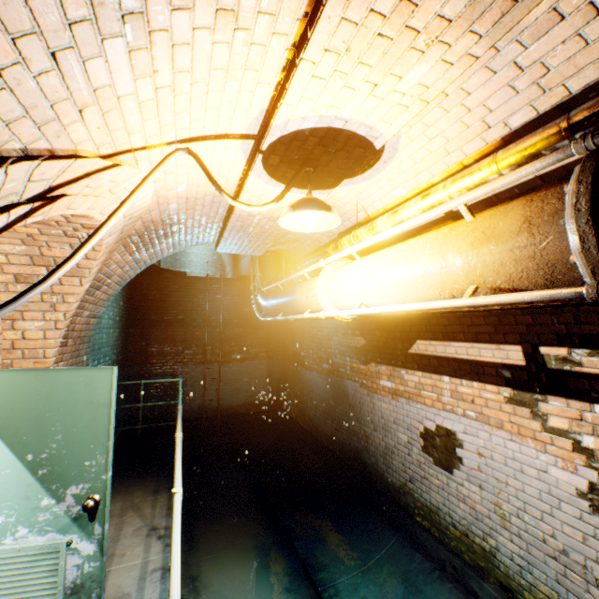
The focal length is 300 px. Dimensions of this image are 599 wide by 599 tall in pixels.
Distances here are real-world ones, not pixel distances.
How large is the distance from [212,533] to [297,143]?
5.96 m

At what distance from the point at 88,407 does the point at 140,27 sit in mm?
2462

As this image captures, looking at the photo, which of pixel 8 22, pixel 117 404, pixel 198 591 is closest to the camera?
pixel 8 22

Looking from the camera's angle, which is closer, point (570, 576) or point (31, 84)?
point (31, 84)

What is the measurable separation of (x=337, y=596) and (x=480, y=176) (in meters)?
4.82

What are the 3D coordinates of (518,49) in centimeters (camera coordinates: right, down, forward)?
(108, -124, 149)

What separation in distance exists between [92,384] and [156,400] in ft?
23.4

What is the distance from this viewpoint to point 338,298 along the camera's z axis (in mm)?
2676

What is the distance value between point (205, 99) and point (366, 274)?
1.51 m

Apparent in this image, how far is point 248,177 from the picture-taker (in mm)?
2621

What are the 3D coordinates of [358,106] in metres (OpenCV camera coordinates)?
(0.35, -1.14, 1.77)

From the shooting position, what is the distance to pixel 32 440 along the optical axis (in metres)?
2.25

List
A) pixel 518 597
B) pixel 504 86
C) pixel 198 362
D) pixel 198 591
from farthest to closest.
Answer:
pixel 198 362 > pixel 198 591 > pixel 518 597 > pixel 504 86

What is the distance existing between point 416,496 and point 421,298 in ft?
12.6

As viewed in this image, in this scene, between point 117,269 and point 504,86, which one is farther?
point 117,269

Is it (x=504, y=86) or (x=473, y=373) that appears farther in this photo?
(x=473, y=373)

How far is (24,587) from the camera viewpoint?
2.15 m

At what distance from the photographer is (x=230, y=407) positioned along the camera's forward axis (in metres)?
9.39

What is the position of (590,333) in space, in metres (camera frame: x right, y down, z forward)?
(2.30, 0.27, 2.38)

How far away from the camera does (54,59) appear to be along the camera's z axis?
3.65 ft

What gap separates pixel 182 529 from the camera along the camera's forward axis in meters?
5.11

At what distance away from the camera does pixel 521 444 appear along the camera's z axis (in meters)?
2.96

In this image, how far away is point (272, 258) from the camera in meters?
5.66
